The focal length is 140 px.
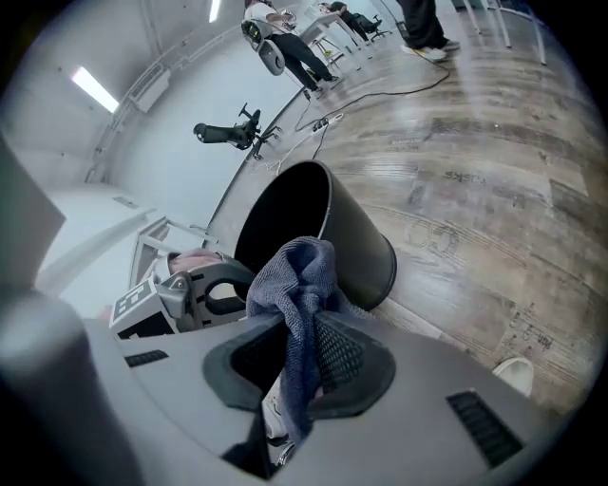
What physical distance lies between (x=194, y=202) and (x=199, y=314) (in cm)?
353.5

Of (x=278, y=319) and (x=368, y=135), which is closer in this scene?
(x=278, y=319)

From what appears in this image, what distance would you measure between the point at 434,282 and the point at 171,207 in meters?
3.923

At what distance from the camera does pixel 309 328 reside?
0.096 m

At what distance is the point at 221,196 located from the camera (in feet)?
9.761

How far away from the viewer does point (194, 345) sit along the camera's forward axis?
45mm

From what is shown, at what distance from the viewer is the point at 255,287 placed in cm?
10.3

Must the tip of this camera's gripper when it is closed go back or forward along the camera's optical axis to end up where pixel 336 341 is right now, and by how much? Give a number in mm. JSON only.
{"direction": "back", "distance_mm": 33}

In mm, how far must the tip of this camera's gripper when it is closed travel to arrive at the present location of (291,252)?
45

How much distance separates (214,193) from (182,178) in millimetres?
757

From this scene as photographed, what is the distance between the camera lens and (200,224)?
2.935 m

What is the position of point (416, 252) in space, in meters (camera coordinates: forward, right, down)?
(0.255, 0.239, 0.023)

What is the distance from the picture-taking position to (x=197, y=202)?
8.945ft

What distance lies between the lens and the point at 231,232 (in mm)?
1449

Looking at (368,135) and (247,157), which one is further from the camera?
(247,157)

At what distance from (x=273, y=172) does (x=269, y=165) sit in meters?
0.278

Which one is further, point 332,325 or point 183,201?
point 183,201

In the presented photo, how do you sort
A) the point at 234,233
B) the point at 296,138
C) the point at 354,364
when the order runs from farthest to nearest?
the point at 234,233 → the point at 296,138 → the point at 354,364

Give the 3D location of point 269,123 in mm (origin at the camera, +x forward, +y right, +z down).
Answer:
(2836, -792, -2842)

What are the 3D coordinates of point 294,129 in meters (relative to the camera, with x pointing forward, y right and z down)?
(1.309, -0.079, -1.207)

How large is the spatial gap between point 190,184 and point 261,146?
1.768 m

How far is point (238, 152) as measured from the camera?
9.096ft

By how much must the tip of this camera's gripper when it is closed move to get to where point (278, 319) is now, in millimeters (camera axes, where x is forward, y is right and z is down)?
(-18, -9, -1)

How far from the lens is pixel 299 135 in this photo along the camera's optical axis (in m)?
1.095

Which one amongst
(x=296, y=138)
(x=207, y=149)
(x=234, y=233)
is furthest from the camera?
(x=207, y=149)

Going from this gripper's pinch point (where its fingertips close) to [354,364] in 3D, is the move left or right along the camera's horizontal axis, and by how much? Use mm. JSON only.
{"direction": "right", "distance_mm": 34}

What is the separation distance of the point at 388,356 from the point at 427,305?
263mm
